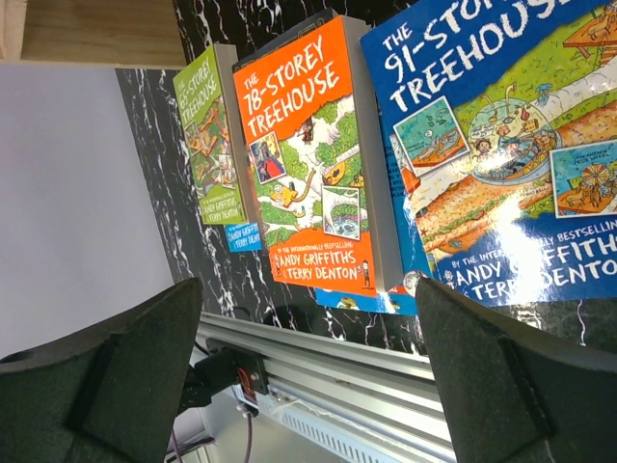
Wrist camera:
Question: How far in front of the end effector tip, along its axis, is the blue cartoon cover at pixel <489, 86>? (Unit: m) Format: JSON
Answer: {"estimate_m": 0.123}

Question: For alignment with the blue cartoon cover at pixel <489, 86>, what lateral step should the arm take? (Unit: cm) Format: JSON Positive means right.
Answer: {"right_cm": 10.4}

